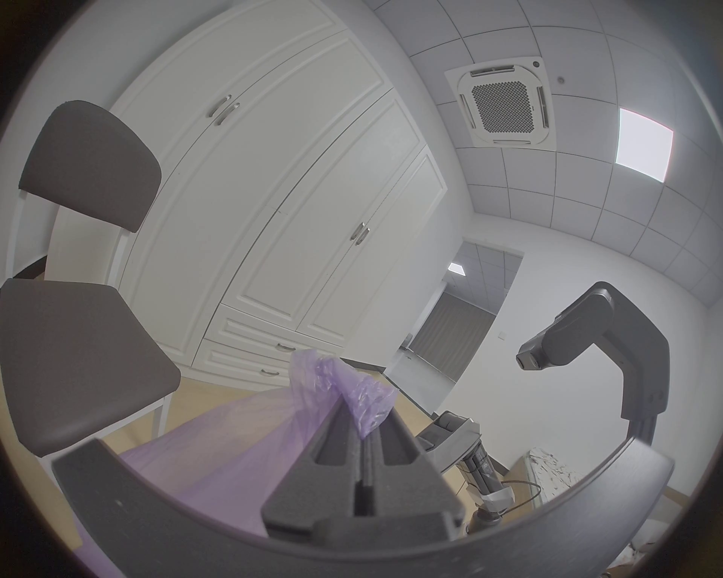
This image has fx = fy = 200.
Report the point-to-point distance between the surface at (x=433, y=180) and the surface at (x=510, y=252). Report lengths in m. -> The distance of the surface at (x=433, y=180) from the surface at (x=510, y=252) is about 1.949 meters.
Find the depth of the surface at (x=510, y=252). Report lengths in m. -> From the viewpoint of this photo, the surface at (x=510, y=252) is 2.260 meters away.
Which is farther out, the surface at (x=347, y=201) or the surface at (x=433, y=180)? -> Looking at the surface at (x=347, y=201) and the surface at (x=433, y=180), the one further back is the surface at (x=433, y=180).
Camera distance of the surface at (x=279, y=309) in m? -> From where the picture was taken, the surface at (x=279, y=309) is about 0.875 meters away.
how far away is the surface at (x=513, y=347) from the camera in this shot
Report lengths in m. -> Relative to the camera, the surface at (x=513, y=347) sits at a depth of 1.805 meters.
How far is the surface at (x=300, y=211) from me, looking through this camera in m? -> The surface at (x=300, y=211) is at a depth of 0.761 meters.
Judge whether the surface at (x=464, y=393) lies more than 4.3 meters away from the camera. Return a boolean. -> False
